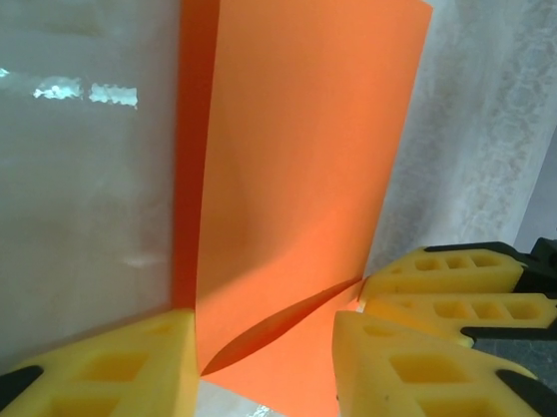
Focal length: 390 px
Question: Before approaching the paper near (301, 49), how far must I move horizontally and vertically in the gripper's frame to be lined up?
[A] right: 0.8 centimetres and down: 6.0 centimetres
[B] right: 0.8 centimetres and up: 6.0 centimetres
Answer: B

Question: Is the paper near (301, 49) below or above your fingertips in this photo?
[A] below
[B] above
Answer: B

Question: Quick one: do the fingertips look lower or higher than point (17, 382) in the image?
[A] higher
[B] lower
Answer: A

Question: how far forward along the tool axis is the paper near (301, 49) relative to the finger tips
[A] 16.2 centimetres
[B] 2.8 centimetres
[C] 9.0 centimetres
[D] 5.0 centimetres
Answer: B

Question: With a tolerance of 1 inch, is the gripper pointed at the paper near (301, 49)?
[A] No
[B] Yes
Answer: A

